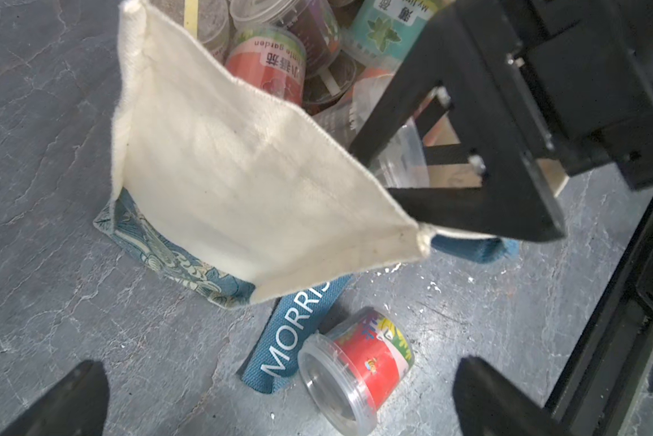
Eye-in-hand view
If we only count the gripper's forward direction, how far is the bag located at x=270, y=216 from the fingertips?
About 8 centimeters
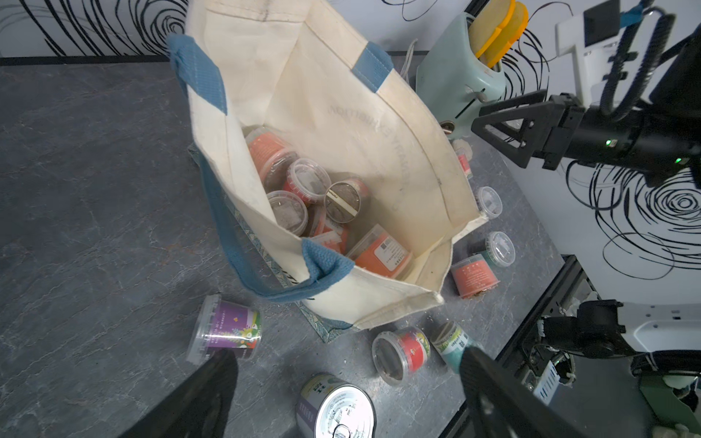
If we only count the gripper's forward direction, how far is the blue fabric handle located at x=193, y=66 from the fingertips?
About 13 centimeters
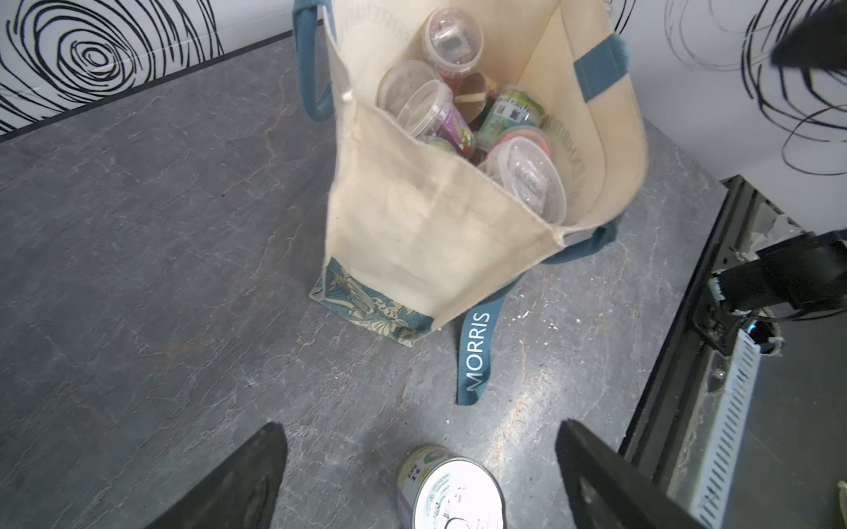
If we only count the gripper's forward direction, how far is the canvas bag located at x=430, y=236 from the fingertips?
About 11 centimeters
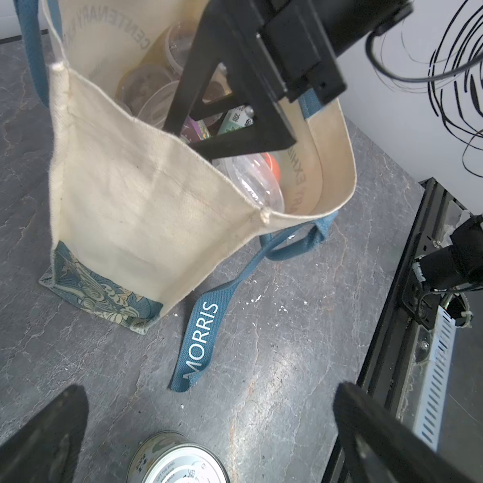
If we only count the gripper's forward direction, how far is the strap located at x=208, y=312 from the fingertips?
About 19 centimeters
